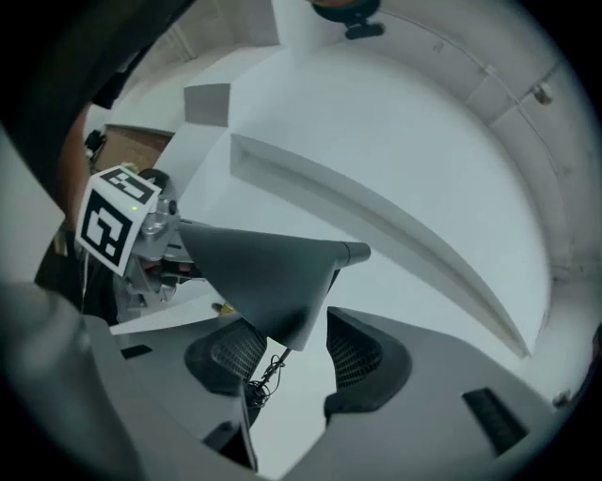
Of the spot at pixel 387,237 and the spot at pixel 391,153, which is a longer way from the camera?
spot at pixel 387,237
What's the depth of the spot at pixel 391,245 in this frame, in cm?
59.9
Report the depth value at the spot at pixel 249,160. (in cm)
69.5
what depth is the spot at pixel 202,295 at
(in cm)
55.9
